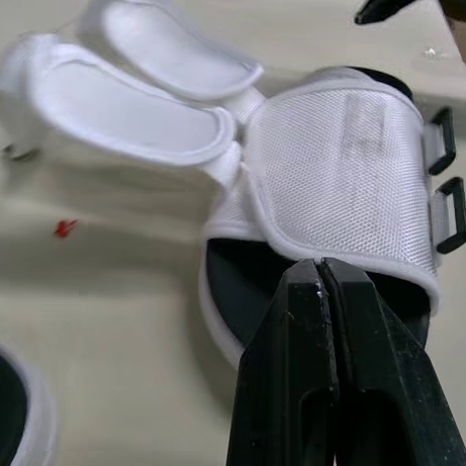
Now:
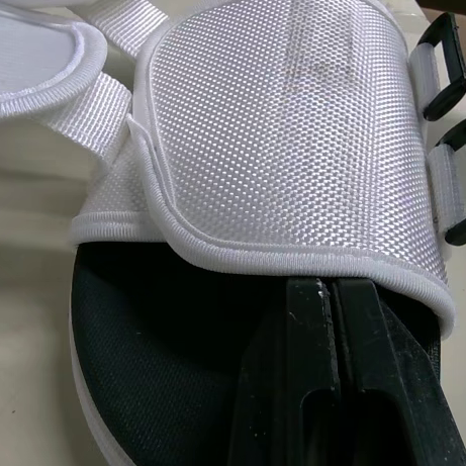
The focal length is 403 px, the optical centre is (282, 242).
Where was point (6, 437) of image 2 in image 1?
[166, 350]
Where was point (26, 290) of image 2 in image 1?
[166, 269]
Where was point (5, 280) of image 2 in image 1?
[153, 262]
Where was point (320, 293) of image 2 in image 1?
on the gripper
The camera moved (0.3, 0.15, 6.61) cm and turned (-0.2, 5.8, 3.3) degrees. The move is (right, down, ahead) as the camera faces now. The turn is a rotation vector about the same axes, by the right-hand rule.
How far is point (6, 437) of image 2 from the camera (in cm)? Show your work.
In image 1: (166, 350)
Lens distortion: small
Without the rotation = (166, 350) rotated by (0.2, -5.8, -3.3) degrees = (127, 360)
Disparity in x = 127 - 6 = 121 px
Pixels from centre = 127 - 282 = -155 px
Depth = (focal length * move right - pixels from centre * move ahead) / disparity = (403 * 0.3 - (-155) * 6.61) / 121 = (120.9 - (-1024.55)) / 121 = 1145.45 / 121 = 9.5 cm
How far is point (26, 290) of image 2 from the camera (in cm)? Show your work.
In image 1: (166, 269)
Lens distortion: small
Without the rotation = (166, 269) rotated by (0.2, -5.8, -3.3) degrees = (122, 277)
Disparity in x = 122 - 26 = 96 px
Pixels from centre = 122 - 282 = -160 px
Depth = (focal length * move right - pixels from centre * move ahead) / disparity = (403 * 0.3 - (-160) * 6.61) / 96 = (120.9 - (-1057.6)) / 96 = 1178.5 / 96 = 12.3 cm
